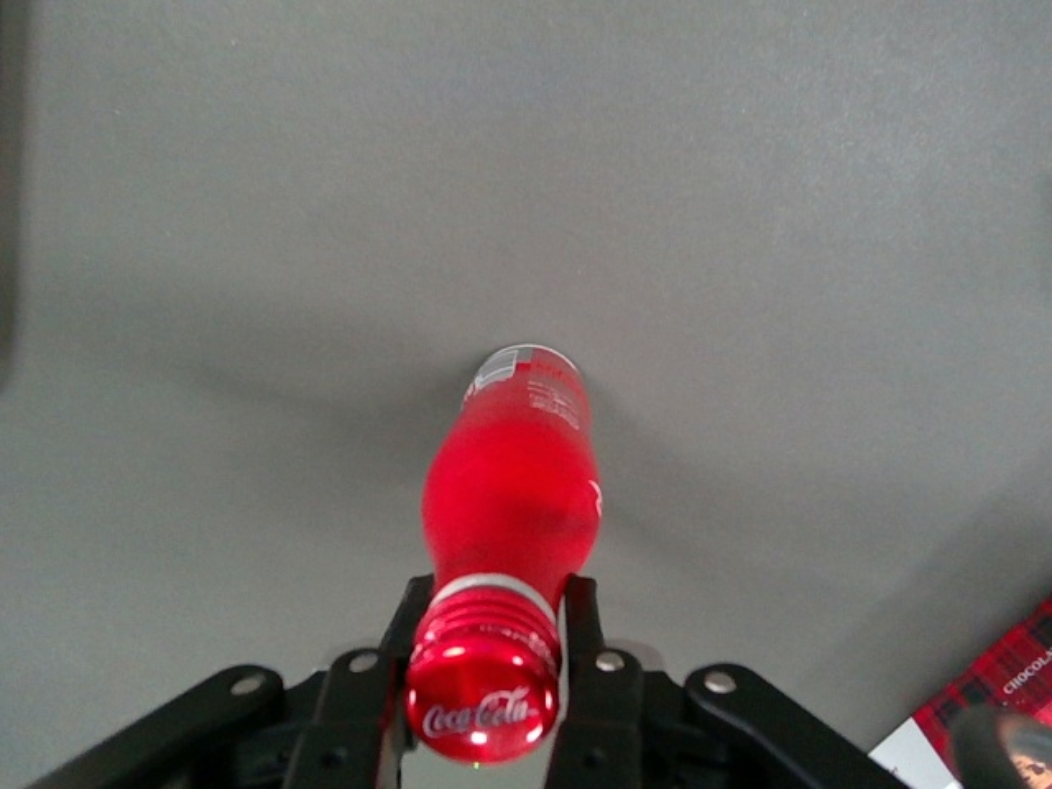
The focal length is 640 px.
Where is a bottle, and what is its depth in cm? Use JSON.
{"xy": [513, 497], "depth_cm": 16.3}
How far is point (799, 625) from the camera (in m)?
0.320
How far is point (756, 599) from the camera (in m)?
0.317
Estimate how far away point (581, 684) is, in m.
0.103
